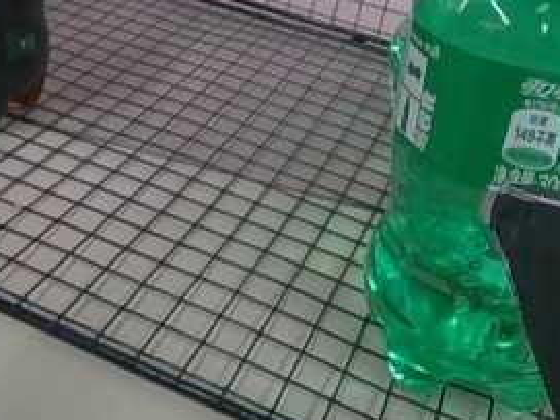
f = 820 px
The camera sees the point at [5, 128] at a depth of 11.7 inches.
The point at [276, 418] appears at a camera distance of 8.2 inches.
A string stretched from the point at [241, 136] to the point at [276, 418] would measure 5.5 inches.
